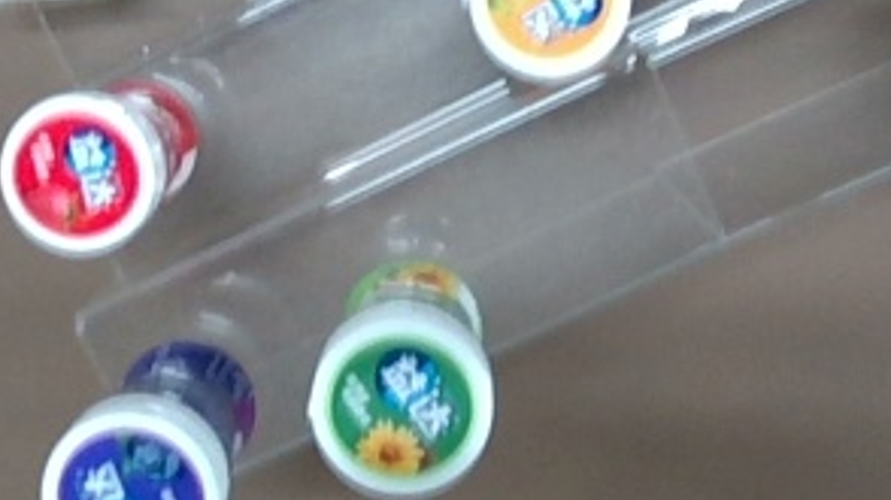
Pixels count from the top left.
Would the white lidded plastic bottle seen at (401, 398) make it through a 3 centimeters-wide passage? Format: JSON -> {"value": false}
